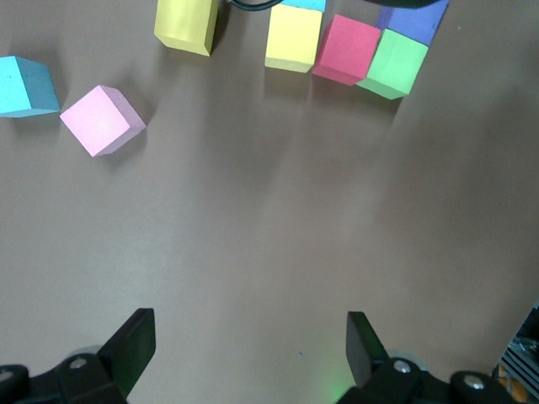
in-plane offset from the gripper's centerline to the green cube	right by 166 millimeters, then up by 224 millimeters
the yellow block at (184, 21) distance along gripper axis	234 millimeters
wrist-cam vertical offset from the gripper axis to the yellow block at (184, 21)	up by 256 millimeters
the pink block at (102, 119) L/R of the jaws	left
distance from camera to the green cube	398 millimeters
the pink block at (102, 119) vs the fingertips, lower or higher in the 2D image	higher
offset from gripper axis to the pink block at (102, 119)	left by 196 millimeters, then up by 146 millimeters
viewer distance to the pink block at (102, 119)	394 millimeters
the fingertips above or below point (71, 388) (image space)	above
